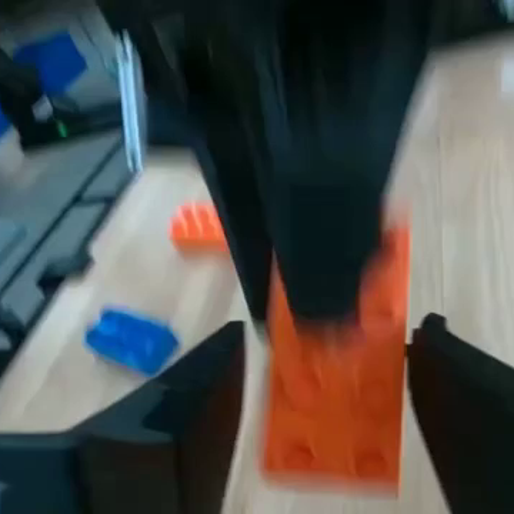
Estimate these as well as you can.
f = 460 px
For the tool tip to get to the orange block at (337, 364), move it 3 millimeters right, 2 millimeters down and 8 millimeters back.
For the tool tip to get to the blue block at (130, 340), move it 106 millimeters left, 97 millimeters down and 164 millimeters forward.
